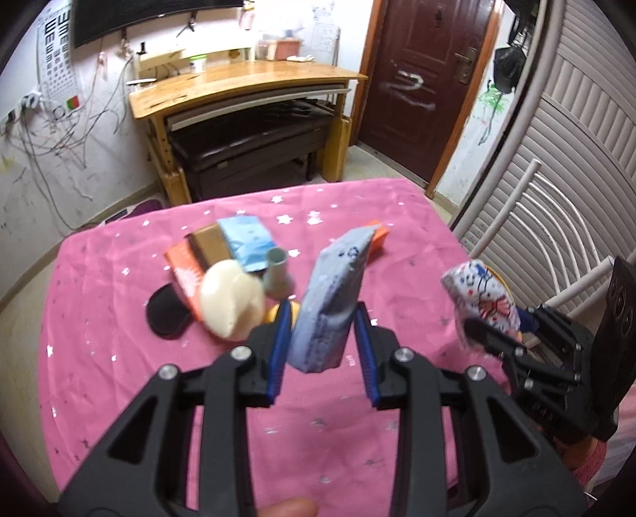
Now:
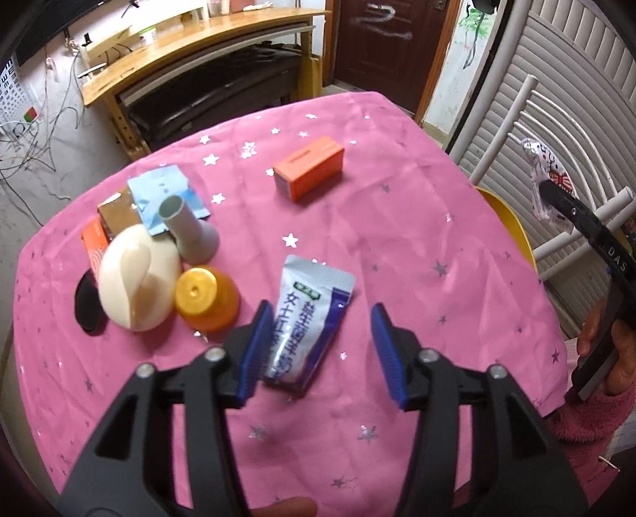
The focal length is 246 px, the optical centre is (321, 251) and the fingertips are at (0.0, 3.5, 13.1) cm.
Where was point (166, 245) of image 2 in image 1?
[256, 280]
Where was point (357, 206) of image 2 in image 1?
[393, 274]
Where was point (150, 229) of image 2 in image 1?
[246, 266]
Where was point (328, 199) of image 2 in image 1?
[373, 267]
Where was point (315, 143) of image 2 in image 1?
[368, 225]
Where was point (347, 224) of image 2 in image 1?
[386, 286]
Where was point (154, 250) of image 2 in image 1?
[253, 284]
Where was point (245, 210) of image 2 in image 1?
[315, 265]
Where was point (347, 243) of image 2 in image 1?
[385, 298]
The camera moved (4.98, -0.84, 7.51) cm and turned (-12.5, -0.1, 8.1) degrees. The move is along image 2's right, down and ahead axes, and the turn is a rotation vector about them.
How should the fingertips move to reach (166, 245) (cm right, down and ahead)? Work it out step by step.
Same point in image 1: (256, 280)
Lens distortion: too large to triangulate
Estimated depth ≈ 14.4 cm
Right of the camera ≈ -10.6 cm
Down from the camera ≈ -0.4 cm
Offset = (right, down, depth) − fingertips = (-10.6, -0.4, 14.4) − (0.0, 3.5, 13.1) = (-10.6, -3.9, 1.3) cm
Would the fingertips close on that exact spot? no
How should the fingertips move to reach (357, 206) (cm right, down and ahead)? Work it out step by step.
Same point in image 1: (393, 274)
Lens distortion: too large to triangulate
Estimated depth ≈ 18.4 cm
Right of the camera = (x − centre x) × depth ÷ focal length = (357 − 321) × 18.4 ÷ 246 = 2.7 cm
Down from the camera = (y − centre y) × depth ÷ focal length = (206 − 251) × 18.4 ÷ 246 = -3.4 cm
Offset = (right, down, depth) − fingertips = (2.7, -3.4, 18.4) − (0.0, 3.5, 13.1) = (2.7, -6.9, 5.3) cm
Would the fingertips close on that exact spot? no
